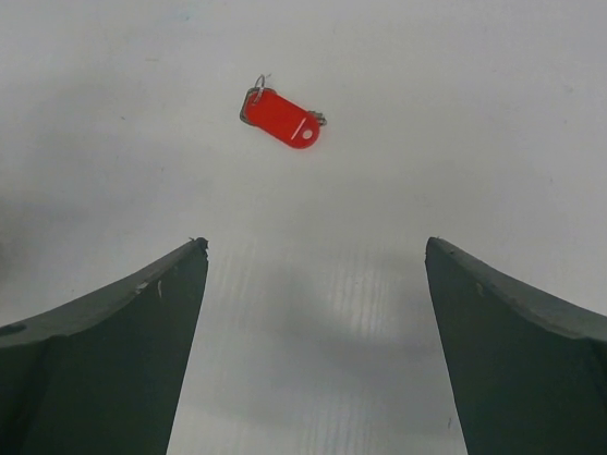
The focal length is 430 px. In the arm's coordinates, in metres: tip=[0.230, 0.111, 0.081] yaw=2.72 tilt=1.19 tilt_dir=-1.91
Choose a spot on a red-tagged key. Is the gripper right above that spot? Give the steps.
Red-tagged key: pixel (266, 111)
Where the gripper would land: (344, 274)
Offset right in the picture ≈ -0.043 m
Offset up in the picture ≈ 0.093 m
Picture right, in the arm's axes = (cos(yaw), sin(yaw)) = (cos(2.72), sin(2.72)) = (-0.912, 0.409)
Picture up, in the arm's axes = (-sin(yaw), cos(yaw)) = (-0.409, -0.912)
Move = offset right × picture right + offset up × picture up = -0.043 × (-0.912, 0.409) + 0.093 × (-0.409, -0.912) = (0.001, -0.102) m
Target = tip + move = (0.230, 0.111) + (0.001, -0.102) = (0.231, 0.009) m
Distance to move = √(0.001² + (-0.102)²) = 0.102 m
Lined up (within 0.02 m)? 0.102 ≥ 0.02, so no
